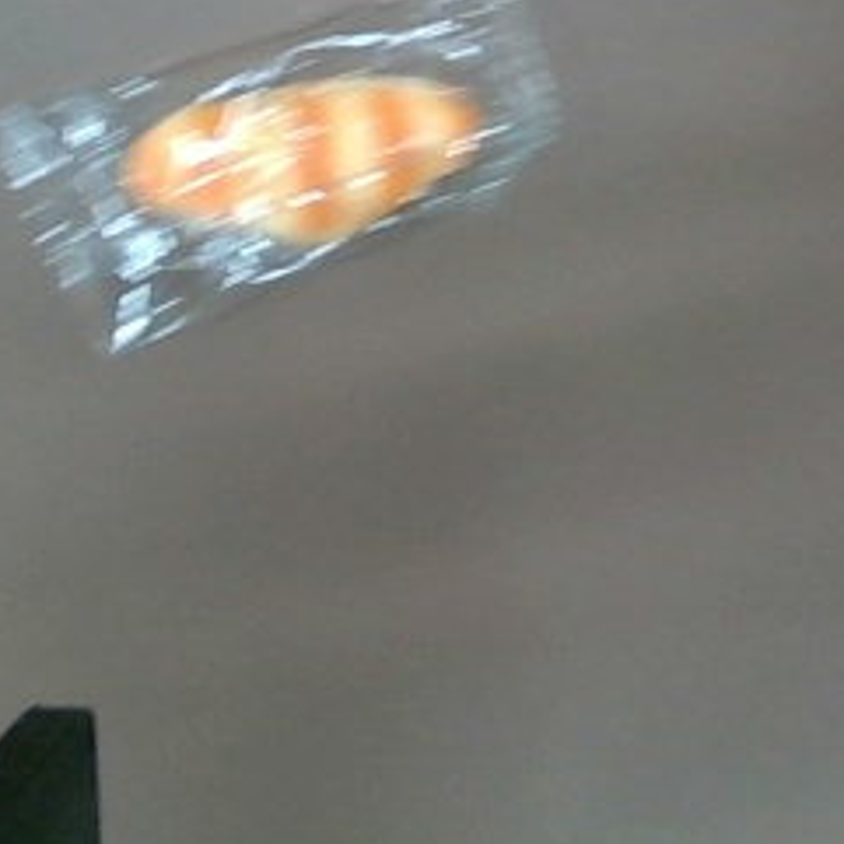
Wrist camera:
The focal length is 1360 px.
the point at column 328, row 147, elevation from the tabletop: 2.6 centimeters
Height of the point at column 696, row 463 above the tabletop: 0.0 centimeters
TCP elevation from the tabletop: 38.2 centimeters
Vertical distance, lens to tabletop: 53.1 centimeters
